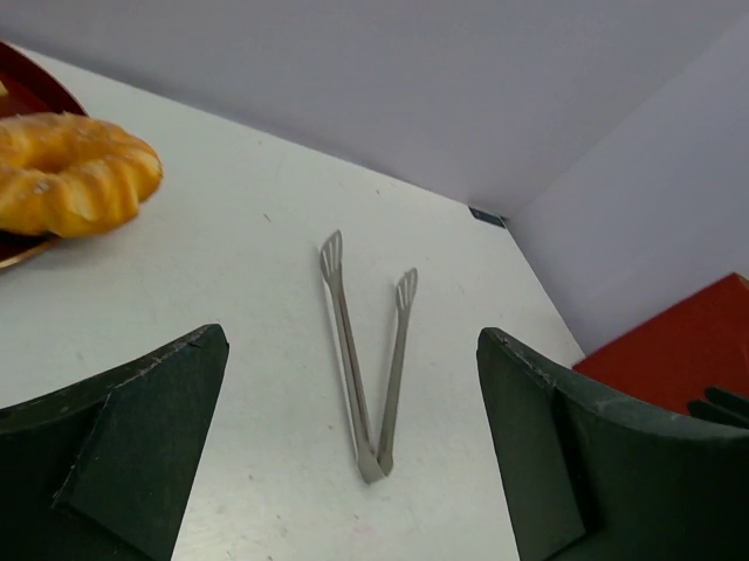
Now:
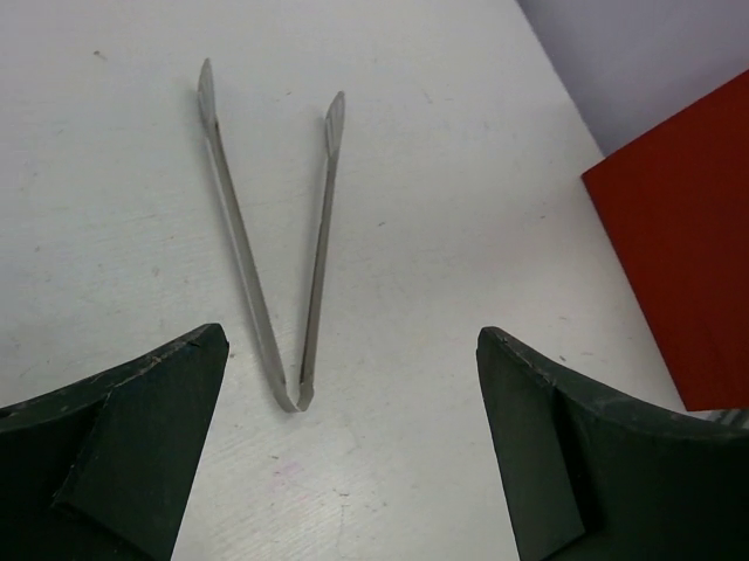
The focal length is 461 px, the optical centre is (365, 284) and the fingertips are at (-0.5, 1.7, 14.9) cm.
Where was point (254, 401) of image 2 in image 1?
[343, 467]
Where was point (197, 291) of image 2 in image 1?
[310, 375]
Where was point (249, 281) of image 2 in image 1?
[347, 371]
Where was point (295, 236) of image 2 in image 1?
[376, 354]
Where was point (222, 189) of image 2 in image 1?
[334, 311]
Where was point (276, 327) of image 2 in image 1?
[366, 397]
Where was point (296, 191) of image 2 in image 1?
[378, 325]
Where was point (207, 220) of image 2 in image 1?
[320, 330]
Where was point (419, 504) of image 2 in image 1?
out of view
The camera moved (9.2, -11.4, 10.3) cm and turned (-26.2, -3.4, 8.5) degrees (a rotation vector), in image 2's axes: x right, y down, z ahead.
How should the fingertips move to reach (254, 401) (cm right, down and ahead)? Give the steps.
Match in image 1: (343, 467)
Lens distortion: small
Without the rotation = (343, 467) rotated by (26.2, 3.4, -8.5) degrees = (382, 247)
Disparity in y = 247 − 401 = -154 px
Pixels from centre = 247 − 284 = -37 px
Depth = (focal length × move down − pixels from centre × move ahead) / disparity = (461 × (-11.4) − (-37) × 10.3) / (-154) = (-5255.4 − (-381.1)) / (-154) = -4874.3 / (-154) = 31.7 cm
Right of the camera = (x − centre x) × depth / focal length = (254 − 365) × 31.7 / 461 = -7.6 cm
Down from the camera = (y − centre y) × depth / focal length = (401 − 284) × 31.7 / 461 = 8.0 cm
Offset = (right, down, depth) − fingertips = (-7.6, 8.0, 31.7) − (-0.5, 1.7, 14.9) = (-7.1, 6.3, 16.8) cm
Between the fingers? no
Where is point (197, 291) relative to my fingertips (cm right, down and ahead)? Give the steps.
Match in image 1: (310, 375)
Lens distortion: small
Without the rotation = (310, 375) rotated by (26.2, 3.4, -8.5) degrees = (336, 166)
Disparity in x = 336 − 197 = 139 px
Pixels from centre = 336 − 365 = -29 px
Depth = (focal length × move right − pixels from centre × move ahead) / disparity = (461 × 9.2 − (-29) × 10.3) / 139 = (4241.2 − (-298.7)) / 139 = 4539.9 / 139 = 32.7 cm
Right of the camera = (x − centre x) × depth / focal length = (197 − 365) × 32.7 / 461 = -11.9 cm
Down from the camera = (y − centre y) × depth / focal length = (291 − 284) × 32.7 / 461 = 0.5 cm
Offset = (right, down, depth) − fingertips = (-11.9, 0.5, 32.7) − (-0.5, 1.7, 14.9) = (-11.4, -1.2, 17.8) cm
Between the fingers? no
